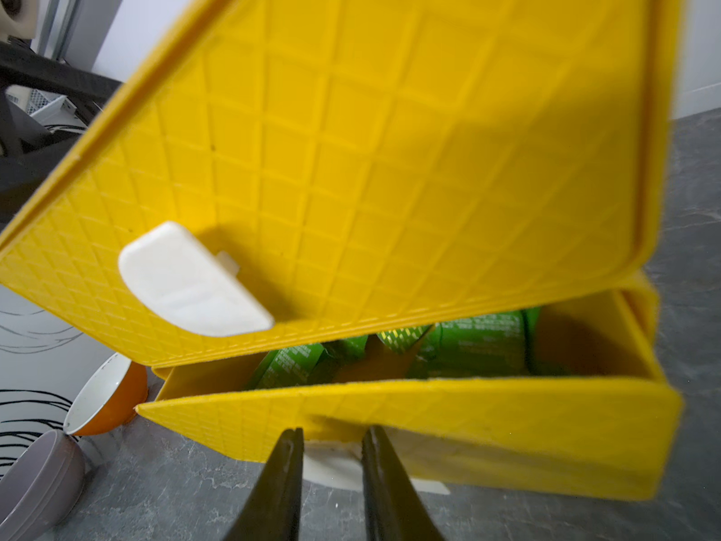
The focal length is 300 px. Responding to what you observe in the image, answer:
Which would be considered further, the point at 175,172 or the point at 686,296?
the point at 686,296

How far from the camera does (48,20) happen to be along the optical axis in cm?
39.2

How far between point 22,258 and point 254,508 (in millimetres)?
110

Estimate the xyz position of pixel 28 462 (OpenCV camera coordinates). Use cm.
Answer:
(-43.5, 23.4, 35.3)

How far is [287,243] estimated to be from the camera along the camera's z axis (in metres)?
0.069

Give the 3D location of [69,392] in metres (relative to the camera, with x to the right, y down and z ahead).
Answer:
(-0.515, 0.201, 0.484)

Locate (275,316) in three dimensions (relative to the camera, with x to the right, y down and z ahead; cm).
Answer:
(-2.6, 1.3, 8.9)

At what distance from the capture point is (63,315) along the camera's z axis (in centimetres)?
11.3

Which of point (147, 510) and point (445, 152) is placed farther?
point (147, 510)

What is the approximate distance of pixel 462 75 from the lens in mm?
43

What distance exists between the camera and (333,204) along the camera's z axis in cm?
6.0

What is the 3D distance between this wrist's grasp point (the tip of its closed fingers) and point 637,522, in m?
0.151

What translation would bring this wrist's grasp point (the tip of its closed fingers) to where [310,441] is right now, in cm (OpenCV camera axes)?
(-0.8, 0.3, 0.6)

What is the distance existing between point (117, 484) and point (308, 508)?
283 millimetres

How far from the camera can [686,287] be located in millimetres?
198

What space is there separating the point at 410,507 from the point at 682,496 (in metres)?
0.161

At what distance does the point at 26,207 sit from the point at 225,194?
65mm

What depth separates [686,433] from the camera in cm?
15.9

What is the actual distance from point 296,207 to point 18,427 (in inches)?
27.43

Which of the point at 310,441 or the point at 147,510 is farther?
the point at 147,510

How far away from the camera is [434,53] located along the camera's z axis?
42 mm

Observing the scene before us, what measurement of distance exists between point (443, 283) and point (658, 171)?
0.124 feet

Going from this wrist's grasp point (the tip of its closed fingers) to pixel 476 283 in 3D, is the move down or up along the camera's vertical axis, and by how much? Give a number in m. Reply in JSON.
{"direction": "up", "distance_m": 0.048}

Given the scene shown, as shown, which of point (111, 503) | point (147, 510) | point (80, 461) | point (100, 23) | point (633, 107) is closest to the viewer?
point (633, 107)

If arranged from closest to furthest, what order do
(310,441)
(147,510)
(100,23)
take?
(310,441) < (147,510) < (100,23)

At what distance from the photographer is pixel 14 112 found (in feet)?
0.444

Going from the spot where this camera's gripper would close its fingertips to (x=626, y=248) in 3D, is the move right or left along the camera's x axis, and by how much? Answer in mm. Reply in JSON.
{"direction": "right", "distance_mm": 56}
